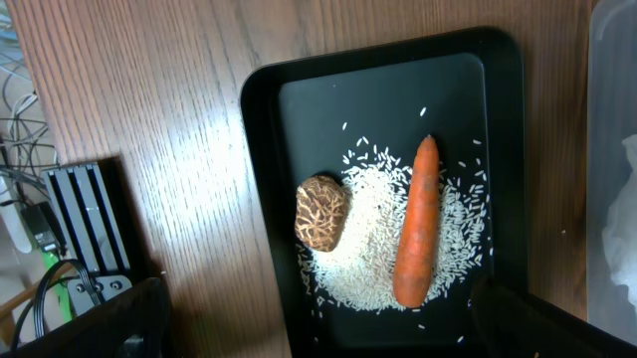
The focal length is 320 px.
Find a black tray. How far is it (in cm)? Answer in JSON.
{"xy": [450, 73], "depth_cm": 23.7}
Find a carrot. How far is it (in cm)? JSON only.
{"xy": [416, 249], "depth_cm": 24.8}
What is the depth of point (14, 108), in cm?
94.5
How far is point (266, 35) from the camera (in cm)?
25.2
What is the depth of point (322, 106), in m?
0.256
